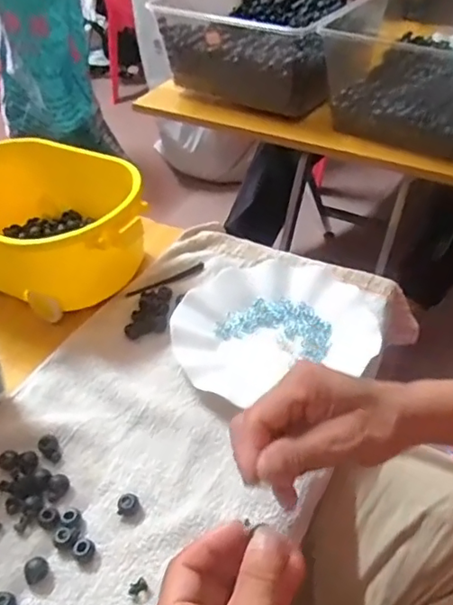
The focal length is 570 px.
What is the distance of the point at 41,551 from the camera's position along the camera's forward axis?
399mm

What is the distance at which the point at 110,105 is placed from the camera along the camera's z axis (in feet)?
7.622

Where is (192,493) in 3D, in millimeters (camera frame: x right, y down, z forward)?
(-26, 147, 426)

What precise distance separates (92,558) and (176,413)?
133 millimetres

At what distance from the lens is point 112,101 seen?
7.664ft

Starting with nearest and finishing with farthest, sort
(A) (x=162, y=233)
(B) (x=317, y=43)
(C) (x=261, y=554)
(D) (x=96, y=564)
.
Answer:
1. (C) (x=261, y=554)
2. (D) (x=96, y=564)
3. (A) (x=162, y=233)
4. (B) (x=317, y=43)

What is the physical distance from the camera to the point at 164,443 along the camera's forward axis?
46.2 centimetres

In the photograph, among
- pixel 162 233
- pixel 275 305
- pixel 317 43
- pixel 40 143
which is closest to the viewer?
pixel 275 305

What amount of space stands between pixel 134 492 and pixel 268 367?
0.514 feet

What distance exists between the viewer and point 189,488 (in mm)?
430

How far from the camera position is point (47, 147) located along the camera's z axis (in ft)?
2.117

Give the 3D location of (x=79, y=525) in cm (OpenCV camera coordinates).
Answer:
(-10.7, 16.3, 41.0)

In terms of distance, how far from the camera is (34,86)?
153.9cm

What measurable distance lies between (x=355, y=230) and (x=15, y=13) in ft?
3.110

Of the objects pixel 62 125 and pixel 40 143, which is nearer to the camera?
pixel 40 143

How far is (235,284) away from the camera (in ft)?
1.900

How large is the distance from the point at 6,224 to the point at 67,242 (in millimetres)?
209

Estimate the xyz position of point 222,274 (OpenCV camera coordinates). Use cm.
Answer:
(-0.3, -2.7, 58.6)

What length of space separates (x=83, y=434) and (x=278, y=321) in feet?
0.683

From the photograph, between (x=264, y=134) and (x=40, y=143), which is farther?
(x=264, y=134)

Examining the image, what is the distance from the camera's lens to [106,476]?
1.449 ft

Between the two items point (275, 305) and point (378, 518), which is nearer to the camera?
point (378, 518)

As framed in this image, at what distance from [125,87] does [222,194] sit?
1.034 meters
